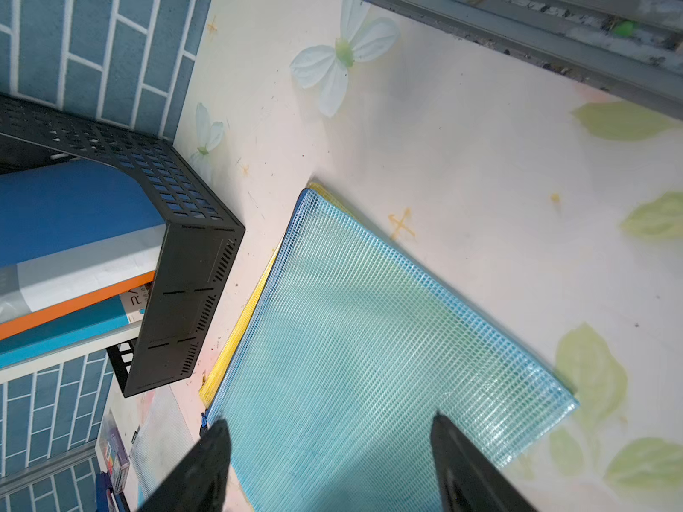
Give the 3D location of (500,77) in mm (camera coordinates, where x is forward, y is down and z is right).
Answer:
(196, -108, 102)

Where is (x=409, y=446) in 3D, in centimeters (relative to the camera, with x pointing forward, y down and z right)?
(22.7, 14.0, 5.2)

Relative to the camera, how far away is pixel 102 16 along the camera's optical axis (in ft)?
1.09

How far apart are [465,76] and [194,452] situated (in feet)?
0.81

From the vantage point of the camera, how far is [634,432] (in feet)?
0.52

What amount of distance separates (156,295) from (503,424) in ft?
1.11

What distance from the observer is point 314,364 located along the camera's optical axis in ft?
0.92

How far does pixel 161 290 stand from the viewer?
0.31 metres

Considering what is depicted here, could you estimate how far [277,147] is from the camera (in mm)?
316

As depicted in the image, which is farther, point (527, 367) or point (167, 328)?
point (167, 328)

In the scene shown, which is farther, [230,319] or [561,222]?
[230,319]

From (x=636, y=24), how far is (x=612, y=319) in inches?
5.80

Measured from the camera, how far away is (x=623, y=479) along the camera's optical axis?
162mm

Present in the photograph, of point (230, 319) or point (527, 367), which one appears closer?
point (527, 367)

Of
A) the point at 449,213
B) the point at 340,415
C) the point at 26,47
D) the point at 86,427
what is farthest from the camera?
the point at 86,427

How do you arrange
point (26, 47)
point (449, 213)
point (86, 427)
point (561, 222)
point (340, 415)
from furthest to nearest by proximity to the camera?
1. point (86, 427)
2. point (26, 47)
3. point (340, 415)
4. point (449, 213)
5. point (561, 222)

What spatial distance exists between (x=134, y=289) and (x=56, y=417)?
65.8 centimetres

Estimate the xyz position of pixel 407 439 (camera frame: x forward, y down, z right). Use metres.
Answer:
(0.228, 0.136, 0.051)

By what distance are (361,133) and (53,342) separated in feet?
1.17

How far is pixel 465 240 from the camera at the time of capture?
20.6 cm

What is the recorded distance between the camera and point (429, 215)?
0.22 meters

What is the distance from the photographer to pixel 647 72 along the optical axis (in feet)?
0.53

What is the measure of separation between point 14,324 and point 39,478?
792 mm
